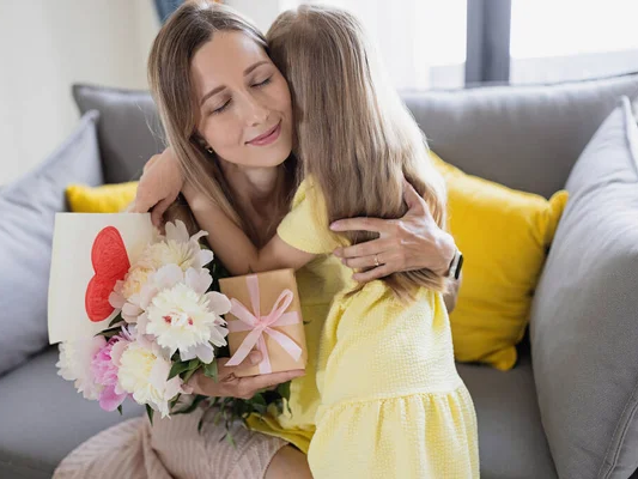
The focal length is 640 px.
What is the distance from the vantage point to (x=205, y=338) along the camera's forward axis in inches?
35.2

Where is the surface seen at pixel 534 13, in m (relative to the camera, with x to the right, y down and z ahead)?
(0.63, -0.66, 1.88)

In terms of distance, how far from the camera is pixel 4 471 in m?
1.22

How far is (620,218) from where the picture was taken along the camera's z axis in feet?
3.30

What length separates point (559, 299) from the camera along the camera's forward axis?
1.07 metres

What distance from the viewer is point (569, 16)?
183cm

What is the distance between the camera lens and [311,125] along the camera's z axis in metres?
0.96

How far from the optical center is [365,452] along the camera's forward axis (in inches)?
35.0

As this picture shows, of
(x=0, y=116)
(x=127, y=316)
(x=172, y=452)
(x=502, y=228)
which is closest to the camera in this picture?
(x=127, y=316)

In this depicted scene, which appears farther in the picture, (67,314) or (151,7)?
(151,7)

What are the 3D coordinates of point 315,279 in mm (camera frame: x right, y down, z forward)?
(-6, 70, 1126)

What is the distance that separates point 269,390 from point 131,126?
0.98 metres

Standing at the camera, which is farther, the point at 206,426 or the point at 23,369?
the point at 23,369

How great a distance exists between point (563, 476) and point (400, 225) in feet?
1.50

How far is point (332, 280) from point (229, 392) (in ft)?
0.84

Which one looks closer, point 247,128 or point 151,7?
point 247,128

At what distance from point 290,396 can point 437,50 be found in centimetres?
136

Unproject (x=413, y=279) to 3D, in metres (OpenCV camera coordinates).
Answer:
(0.15, 0.06, 0.99)

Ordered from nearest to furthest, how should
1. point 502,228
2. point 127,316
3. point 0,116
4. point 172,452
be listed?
point 127,316
point 172,452
point 502,228
point 0,116

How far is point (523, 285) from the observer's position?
1.32 m

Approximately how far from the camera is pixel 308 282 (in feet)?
3.70

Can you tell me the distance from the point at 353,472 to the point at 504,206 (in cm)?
69

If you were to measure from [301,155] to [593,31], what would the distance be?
122 cm
